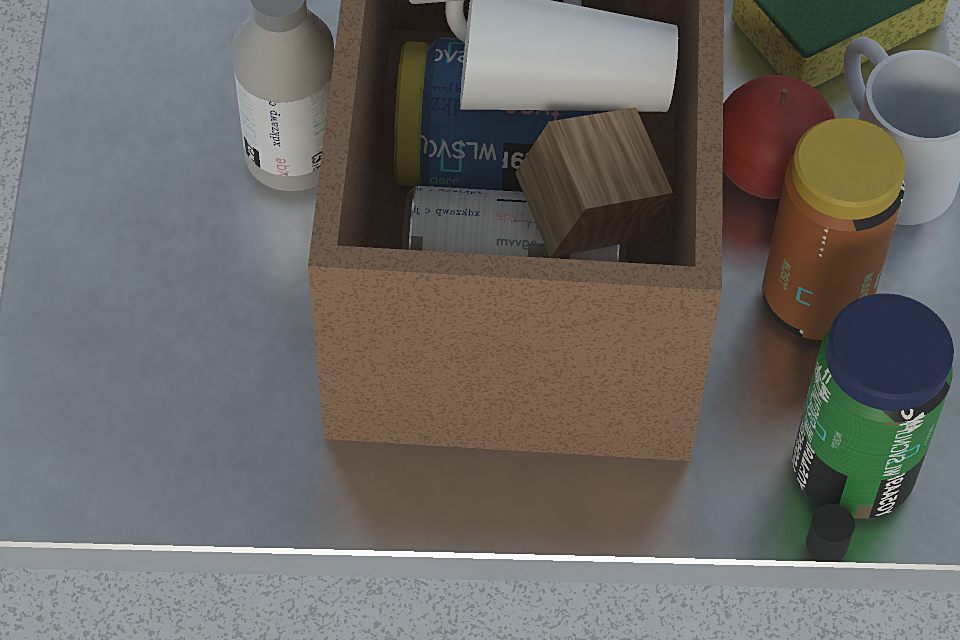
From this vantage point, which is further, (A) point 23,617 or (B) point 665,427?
(A) point 23,617

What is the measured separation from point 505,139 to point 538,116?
2.2 cm

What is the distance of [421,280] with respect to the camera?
3.661ft

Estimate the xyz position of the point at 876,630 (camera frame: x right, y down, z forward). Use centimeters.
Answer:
(34.1, 26.7, 197.5)

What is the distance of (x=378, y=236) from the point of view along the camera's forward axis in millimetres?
1324

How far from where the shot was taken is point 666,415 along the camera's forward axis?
1210 millimetres

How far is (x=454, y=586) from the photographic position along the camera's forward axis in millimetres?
1993

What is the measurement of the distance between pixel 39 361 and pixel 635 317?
35.5cm

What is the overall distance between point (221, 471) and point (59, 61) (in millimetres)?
304

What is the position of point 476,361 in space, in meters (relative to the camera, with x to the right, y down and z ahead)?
(-0.002, 0.021, 1.176)

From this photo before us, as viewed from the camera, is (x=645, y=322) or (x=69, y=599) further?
(x=69, y=599)

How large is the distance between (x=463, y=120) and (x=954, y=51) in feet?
3.828

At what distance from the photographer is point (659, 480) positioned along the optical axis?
4.080 feet

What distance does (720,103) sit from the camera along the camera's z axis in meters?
1.167

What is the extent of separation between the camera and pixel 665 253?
1.320 metres

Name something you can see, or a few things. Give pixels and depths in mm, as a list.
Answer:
- cube (593, 181): 1190 mm
- cup (565, 58): 1199 mm

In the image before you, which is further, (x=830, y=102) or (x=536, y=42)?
(x=830, y=102)

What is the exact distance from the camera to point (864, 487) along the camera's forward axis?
1.197 m
